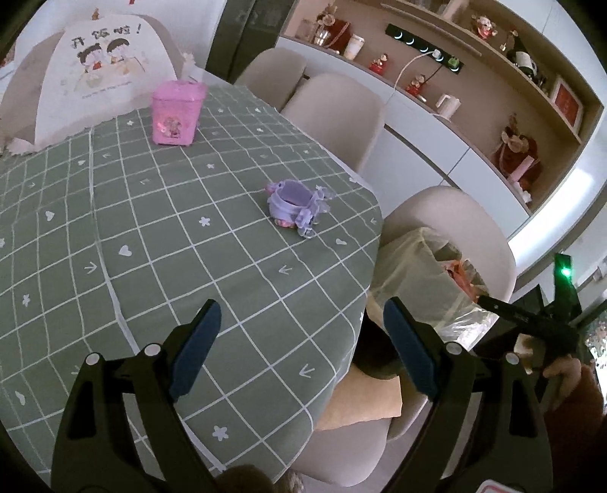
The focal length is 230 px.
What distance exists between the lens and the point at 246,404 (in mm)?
156

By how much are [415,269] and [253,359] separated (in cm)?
24.2

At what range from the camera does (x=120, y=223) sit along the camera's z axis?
0.658 feet

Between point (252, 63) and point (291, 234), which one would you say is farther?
point (252, 63)

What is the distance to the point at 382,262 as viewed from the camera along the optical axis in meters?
0.346

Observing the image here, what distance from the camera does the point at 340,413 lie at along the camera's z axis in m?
0.369

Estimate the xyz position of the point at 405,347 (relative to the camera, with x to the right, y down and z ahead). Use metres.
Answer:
(0.044, 0.045, 0.085)

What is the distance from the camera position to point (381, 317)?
0.303 metres

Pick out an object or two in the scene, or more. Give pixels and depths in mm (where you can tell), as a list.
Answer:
- green checked table (152, 247): 204 mm
- domed food cover (103, 65)
- bin (414, 273): 297 mm
- pink box (176, 114): 261 mm

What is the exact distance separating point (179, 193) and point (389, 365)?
471 millimetres

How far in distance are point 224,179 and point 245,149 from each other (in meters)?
0.095

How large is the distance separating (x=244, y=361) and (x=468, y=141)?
3.618 ft

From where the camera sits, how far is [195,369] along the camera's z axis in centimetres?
7.7

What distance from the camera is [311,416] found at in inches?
6.80

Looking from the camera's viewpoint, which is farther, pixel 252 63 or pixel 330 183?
pixel 252 63

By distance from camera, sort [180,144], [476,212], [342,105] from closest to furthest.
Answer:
[180,144], [476,212], [342,105]

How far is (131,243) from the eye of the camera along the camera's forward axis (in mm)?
195

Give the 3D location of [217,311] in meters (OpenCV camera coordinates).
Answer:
(-0.041, 0.034, 0.107)
